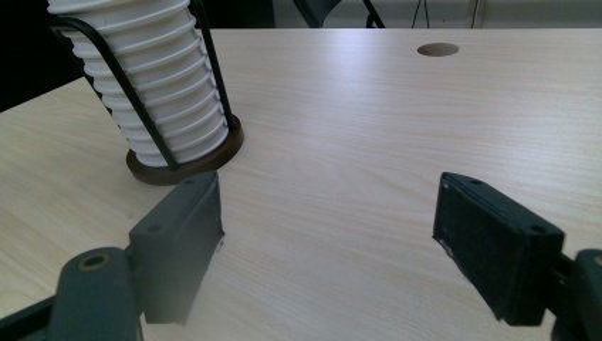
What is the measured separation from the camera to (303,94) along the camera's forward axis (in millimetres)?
345

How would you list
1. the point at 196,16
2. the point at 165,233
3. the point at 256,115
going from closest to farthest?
the point at 165,233
the point at 196,16
the point at 256,115

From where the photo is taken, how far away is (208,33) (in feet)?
0.772

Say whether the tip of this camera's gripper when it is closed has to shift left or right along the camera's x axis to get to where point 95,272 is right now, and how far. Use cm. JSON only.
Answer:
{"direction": "left", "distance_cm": 4.7}

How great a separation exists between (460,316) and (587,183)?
5.01 inches

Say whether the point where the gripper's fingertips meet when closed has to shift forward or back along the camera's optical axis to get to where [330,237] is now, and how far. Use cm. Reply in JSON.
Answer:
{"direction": "forward", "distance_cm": 7.4}

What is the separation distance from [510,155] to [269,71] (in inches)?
11.93

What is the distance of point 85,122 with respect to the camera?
15.04 inches

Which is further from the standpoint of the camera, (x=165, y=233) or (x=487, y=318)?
(x=487, y=318)

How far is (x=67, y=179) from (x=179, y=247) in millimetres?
287

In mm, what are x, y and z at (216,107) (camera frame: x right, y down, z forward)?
(-70, -52, 256)

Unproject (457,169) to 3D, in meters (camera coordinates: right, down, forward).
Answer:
(0.110, 0.000, 0.215)

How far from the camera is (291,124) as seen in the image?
300 mm

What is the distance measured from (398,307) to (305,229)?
0.070m

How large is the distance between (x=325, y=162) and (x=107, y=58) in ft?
0.533

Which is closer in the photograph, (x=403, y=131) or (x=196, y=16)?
(x=196, y=16)

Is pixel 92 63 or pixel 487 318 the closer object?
pixel 487 318

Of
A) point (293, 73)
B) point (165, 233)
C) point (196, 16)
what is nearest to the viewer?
point (165, 233)

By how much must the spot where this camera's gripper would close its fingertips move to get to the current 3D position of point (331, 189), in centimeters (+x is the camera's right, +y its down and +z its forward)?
(1.3, 0.7, 10.7)

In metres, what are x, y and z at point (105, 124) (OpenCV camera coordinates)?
(-0.233, -0.055, 0.367)

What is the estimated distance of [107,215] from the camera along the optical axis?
0.236 meters

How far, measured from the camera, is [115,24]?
0.186m

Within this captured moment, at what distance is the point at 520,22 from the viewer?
1.269 m

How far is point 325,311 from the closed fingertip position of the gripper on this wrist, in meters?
0.075

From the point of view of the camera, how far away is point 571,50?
0.330 meters

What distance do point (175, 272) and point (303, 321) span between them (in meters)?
0.101

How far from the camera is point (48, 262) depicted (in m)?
0.208
